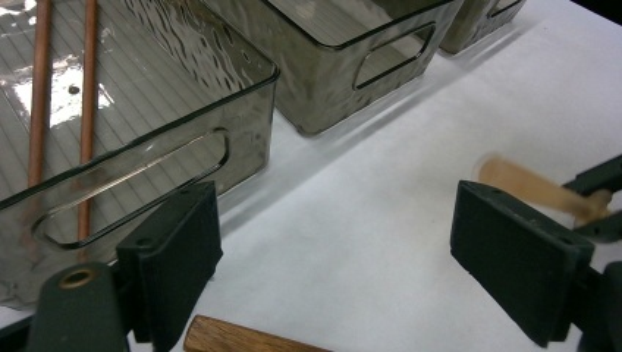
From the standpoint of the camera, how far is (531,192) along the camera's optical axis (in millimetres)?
168

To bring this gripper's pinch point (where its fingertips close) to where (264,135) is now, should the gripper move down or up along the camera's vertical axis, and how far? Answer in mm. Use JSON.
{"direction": "up", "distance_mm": 31}

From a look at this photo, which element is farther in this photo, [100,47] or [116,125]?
[100,47]

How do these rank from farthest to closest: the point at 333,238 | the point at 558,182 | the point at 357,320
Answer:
1. the point at 558,182
2. the point at 333,238
3. the point at 357,320

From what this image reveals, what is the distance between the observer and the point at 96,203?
17.9cm

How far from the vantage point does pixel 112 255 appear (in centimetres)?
16.1

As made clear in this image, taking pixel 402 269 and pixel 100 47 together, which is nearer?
pixel 402 269

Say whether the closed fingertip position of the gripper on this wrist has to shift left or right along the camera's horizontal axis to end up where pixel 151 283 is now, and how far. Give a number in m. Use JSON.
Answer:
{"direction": "left", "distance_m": 0.041}

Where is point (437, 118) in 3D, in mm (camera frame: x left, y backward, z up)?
(-107, -268, 49)

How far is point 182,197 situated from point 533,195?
174 mm

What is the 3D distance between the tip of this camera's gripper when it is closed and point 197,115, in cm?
6.8

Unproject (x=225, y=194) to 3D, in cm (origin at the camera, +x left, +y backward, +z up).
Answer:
(5.3, -19.8, -1.1)

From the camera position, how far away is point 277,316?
165 millimetres

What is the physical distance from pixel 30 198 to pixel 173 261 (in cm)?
7.3

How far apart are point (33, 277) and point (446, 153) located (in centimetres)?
25.7

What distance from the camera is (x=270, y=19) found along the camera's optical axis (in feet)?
0.623

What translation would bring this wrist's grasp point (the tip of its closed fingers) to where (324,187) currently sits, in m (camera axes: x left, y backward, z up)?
(0.000, -0.099, 0.000)

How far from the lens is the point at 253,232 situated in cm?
18.8

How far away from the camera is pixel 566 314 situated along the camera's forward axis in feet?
0.215

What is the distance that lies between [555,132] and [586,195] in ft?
0.418

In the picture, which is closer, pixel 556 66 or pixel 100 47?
pixel 100 47

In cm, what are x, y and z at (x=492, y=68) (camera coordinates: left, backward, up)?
(-18.4, -32.2, 11.0)

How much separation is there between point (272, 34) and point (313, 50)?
0.039 meters

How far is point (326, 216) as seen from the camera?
20.1 centimetres

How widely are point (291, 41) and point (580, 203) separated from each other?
18.6cm

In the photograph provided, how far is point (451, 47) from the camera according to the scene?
31.3cm

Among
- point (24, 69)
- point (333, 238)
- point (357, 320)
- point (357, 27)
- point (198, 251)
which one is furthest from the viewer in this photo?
point (357, 27)
